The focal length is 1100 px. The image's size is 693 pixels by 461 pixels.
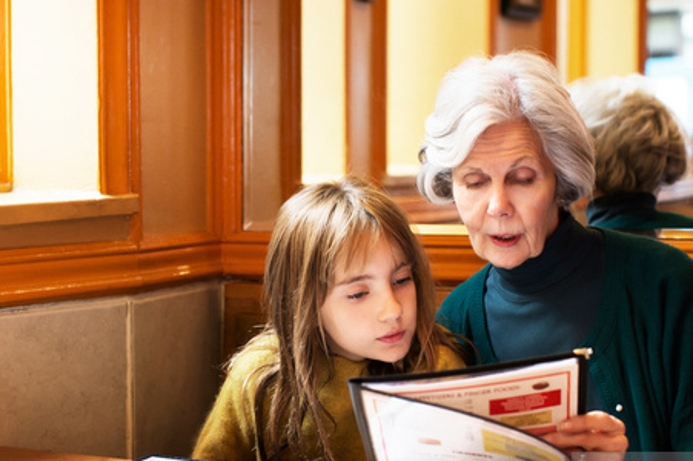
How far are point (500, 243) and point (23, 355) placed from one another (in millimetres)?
900

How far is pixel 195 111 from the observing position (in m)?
2.55

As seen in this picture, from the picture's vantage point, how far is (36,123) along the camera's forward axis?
2251 millimetres

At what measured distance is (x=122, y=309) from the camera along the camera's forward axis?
2256 mm

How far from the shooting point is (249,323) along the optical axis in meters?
2.58

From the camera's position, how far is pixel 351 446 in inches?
74.0

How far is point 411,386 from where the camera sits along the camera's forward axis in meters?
1.45

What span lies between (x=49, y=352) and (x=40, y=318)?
7 cm

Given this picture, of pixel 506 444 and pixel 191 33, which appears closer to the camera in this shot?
pixel 506 444

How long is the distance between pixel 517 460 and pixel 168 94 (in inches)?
50.4

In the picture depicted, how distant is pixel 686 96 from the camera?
10.0 metres

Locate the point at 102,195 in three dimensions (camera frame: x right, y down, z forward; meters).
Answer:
(-0.50, -0.07, 2.22)

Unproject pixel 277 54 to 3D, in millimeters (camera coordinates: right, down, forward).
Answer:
(-167, -424, 2663)

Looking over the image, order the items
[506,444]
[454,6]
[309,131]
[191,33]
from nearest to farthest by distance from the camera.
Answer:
[506,444], [191,33], [309,131], [454,6]

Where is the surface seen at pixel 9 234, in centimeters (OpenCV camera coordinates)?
(-61, 1, 199)

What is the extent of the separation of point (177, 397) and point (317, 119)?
1223 millimetres

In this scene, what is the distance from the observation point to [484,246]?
1988 millimetres

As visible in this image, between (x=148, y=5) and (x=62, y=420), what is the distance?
885 millimetres

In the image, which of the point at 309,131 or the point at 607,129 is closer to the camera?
the point at 607,129

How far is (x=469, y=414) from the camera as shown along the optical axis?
142 cm

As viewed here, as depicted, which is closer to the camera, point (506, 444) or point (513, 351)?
point (506, 444)

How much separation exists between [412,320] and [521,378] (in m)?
0.43

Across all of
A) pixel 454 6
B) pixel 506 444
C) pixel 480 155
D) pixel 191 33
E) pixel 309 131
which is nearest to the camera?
pixel 506 444
